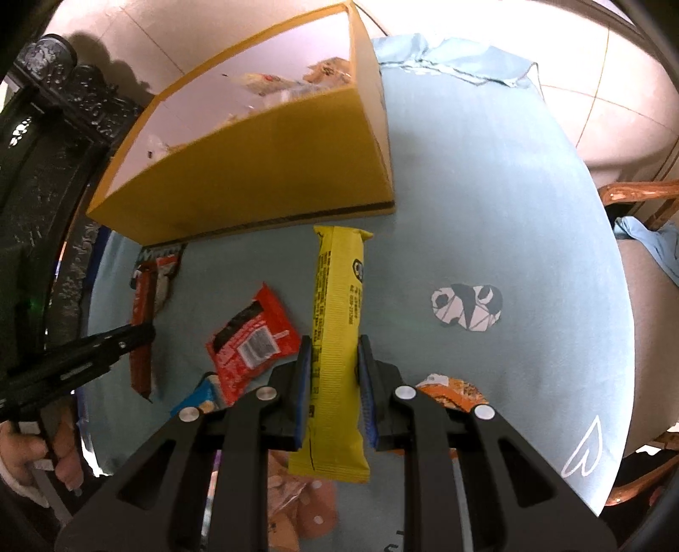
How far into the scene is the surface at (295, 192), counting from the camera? 7.1 inches
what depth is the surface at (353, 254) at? 5.1 inches
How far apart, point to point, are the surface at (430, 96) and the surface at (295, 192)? 8.0 inches
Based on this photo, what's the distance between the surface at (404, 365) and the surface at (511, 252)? 4.4 inches
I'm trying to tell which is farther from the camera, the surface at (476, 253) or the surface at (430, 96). The surface at (430, 96)
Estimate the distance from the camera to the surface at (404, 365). 6.4 inches
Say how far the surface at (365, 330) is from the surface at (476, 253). 3.8 inches
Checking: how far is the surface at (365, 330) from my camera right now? 7.0 inches
